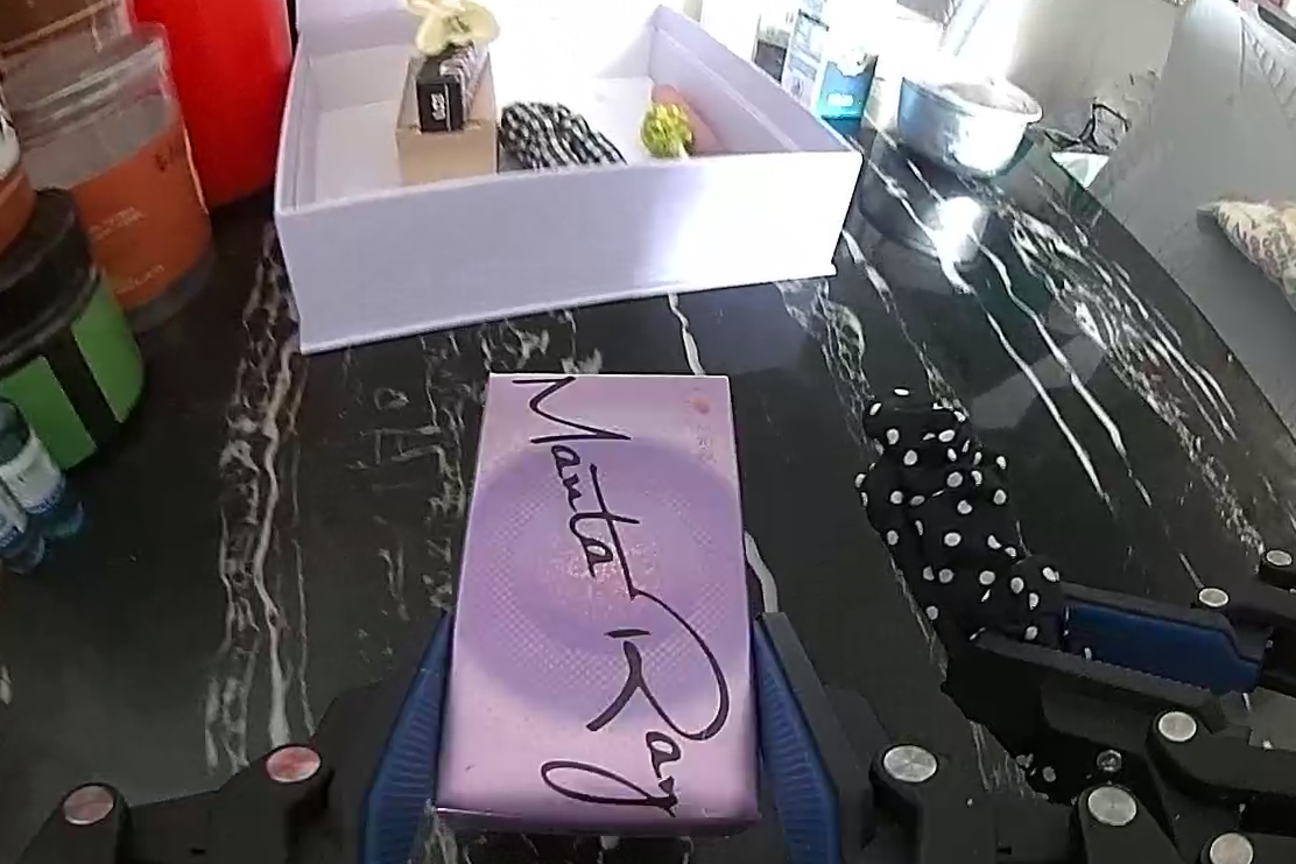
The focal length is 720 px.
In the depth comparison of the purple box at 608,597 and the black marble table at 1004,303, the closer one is the purple box.
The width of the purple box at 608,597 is 1.9 in.
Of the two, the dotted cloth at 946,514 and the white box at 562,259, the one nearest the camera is the dotted cloth.
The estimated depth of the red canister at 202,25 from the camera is 9.3 in.
